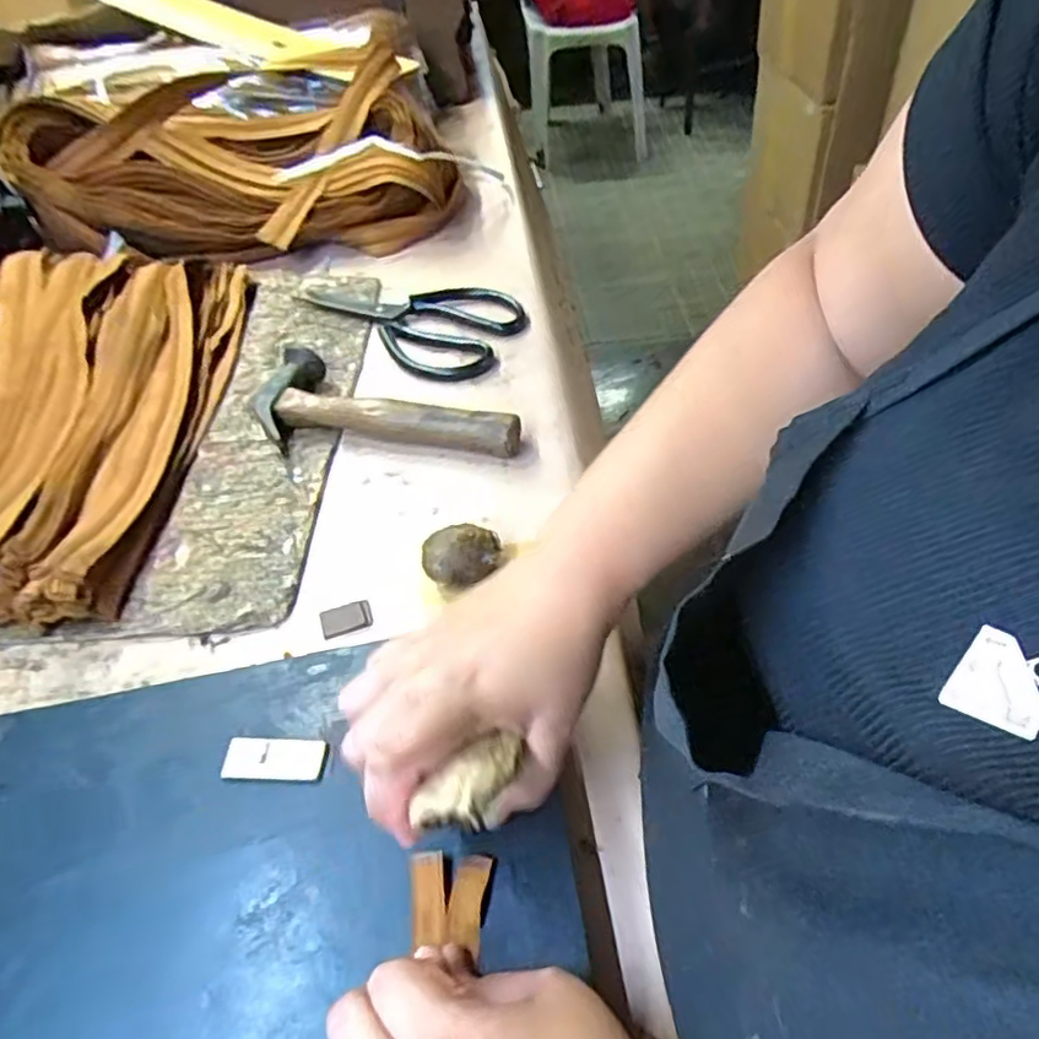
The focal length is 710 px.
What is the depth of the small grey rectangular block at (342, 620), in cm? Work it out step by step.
Opposite edges: (320, 627), (371, 612)
Physical size: about 3.3 cm
Size in pixels = sqrt((371 - 320)^2 + (627 - 612)^2) = 53 px
Distance = focal length * physical size / size in pixels = 710 * 3.3 / 53 = 44.2 cm
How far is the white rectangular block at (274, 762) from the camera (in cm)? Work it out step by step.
Opposite edges: (223, 759), (325, 762)
Physical size: about 5.2 cm
Size in pixels = sqrt((325 - 223)^2 + (762 - 759)^2) = 102 px
Distance = focal length * physical size / size in pixels = 710 * 5.2 / 102 = 36.2 cm
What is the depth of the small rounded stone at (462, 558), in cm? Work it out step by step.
Opposite edges: (421, 558), (505, 558)
Physical size: about 5.2 cm
Size in pixels = 505 - 421 = 84 px
Distance = focal length * physical size / size in pixels = 710 * 5.2 / 84 = 44.0 cm
